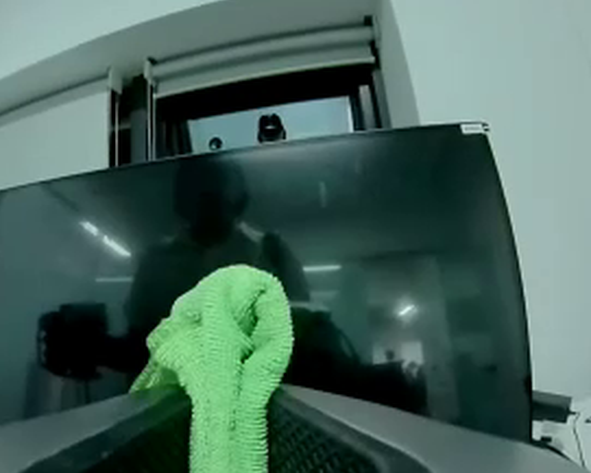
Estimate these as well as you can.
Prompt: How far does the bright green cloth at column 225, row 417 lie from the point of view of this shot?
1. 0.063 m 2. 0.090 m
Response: 2

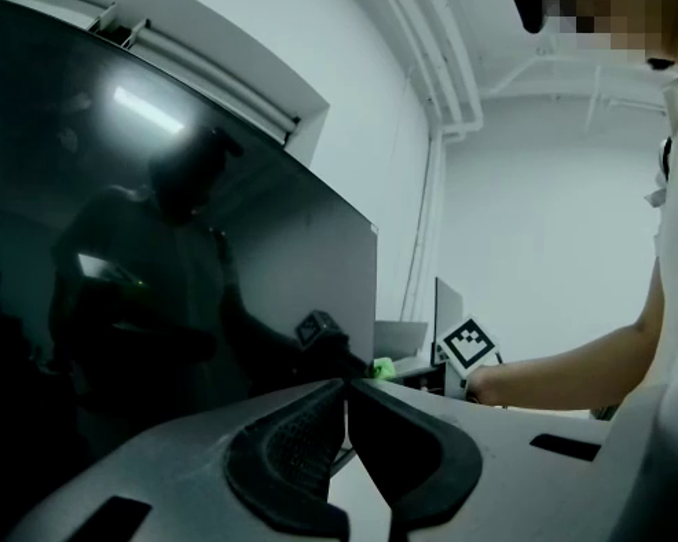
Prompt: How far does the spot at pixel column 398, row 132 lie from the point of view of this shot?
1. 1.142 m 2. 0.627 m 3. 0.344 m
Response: 1

